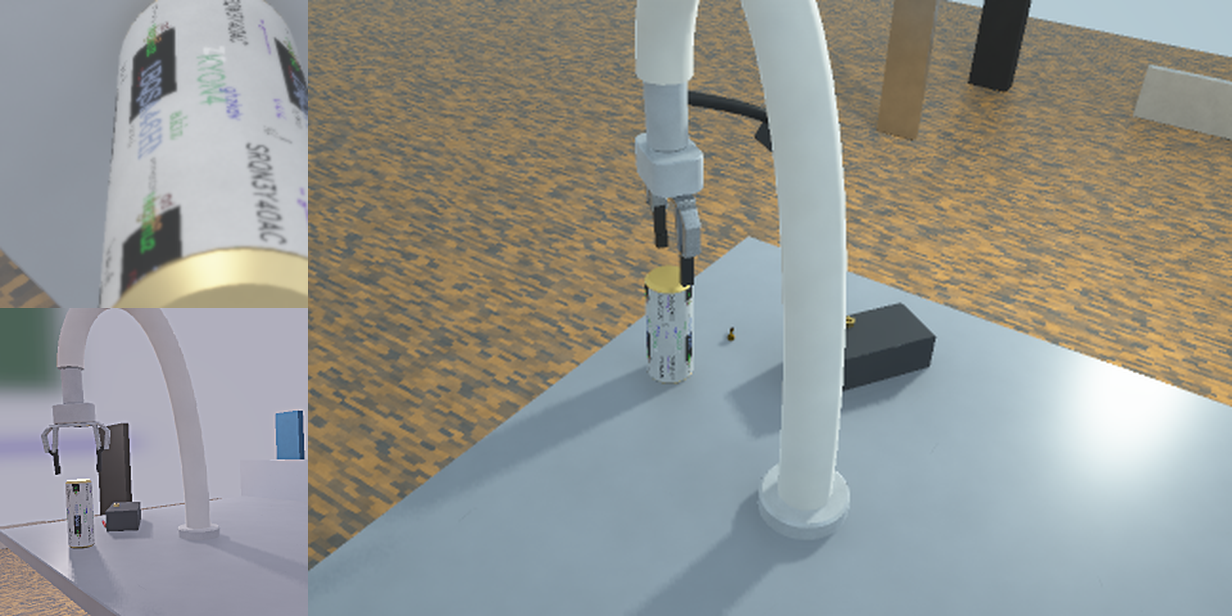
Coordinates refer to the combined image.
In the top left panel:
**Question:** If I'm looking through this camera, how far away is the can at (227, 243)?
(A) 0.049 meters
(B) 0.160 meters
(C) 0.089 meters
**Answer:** (B)

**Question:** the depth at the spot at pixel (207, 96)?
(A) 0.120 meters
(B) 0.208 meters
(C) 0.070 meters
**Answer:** (B)

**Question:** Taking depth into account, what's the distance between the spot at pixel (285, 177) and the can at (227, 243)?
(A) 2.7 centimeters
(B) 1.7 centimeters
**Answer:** (A)

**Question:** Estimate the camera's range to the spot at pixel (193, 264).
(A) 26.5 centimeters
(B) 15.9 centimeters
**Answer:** (B)

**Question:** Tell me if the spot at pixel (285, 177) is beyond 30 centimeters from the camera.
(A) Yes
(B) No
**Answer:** (B)

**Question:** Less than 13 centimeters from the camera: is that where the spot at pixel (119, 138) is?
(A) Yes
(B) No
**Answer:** (B)

